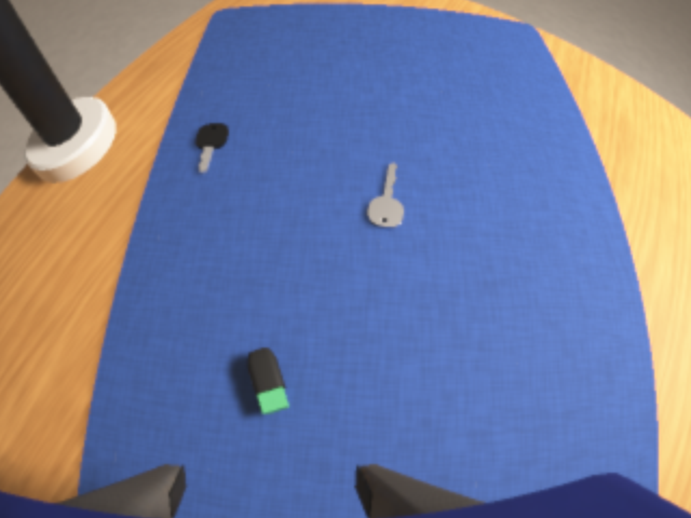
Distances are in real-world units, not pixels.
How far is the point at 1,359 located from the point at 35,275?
7.2cm

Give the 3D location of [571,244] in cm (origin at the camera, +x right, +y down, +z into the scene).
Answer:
(16.7, -1.2, 27.5)

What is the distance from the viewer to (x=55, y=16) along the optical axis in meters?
1.781

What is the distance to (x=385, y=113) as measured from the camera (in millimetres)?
324

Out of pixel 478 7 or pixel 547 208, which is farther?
pixel 478 7

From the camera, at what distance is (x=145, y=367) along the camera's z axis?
225mm

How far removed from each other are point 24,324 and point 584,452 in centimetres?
39.3

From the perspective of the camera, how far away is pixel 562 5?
71.40 inches

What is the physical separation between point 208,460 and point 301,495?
0.056 metres

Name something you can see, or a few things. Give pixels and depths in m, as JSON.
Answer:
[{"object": "plug", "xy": [266, 380], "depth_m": 0.212}, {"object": "key", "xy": [387, 206], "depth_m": 0.278}]

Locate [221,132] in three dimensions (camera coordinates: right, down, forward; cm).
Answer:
(-9.6, -10.1, 30.6)

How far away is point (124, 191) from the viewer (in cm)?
28.7

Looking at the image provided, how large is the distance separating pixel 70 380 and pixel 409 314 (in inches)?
8.83

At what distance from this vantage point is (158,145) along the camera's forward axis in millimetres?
309

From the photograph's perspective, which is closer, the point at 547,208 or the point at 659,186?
the point at 547,208

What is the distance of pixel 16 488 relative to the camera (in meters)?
0.180

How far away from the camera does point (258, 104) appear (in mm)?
326
